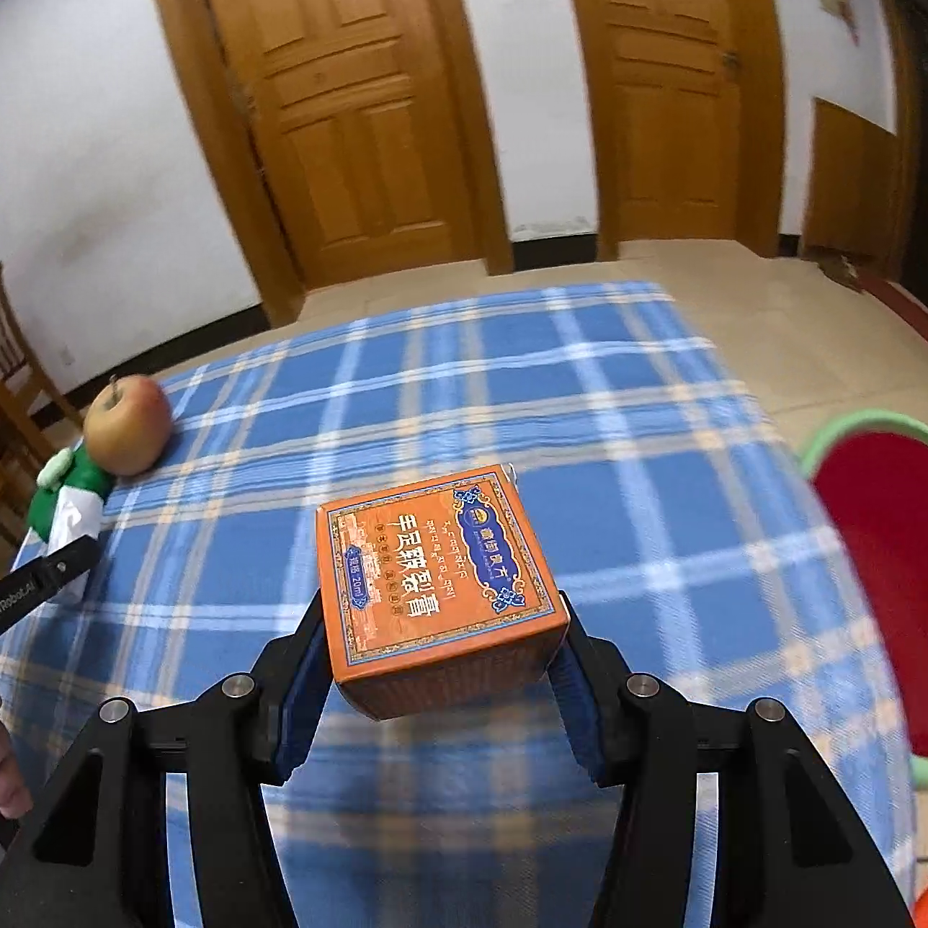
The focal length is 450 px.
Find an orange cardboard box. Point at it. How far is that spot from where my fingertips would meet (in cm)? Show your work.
Where the fingertips would meet: at (449, 606), depth ≈ 12.9 cm
Orange cardboard box: at (445, 607), depth ≈ 8.3 cm
Forward = object depth - fingertip depth = 8.3 - 12.9 = -4.6 cm
Right of the fingertips ≈ -0.1 cm
Down from the fingertips ≈ -1.3 cm
Distance = sqrt(forward^2 + right^2 + down^2) = sqrt((-4.6)^2 + (-0.1)^2 + (-1.3)^2) = 4.8 cm
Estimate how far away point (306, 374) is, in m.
0.294
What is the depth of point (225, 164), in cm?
110.1
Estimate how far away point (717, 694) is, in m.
0.119
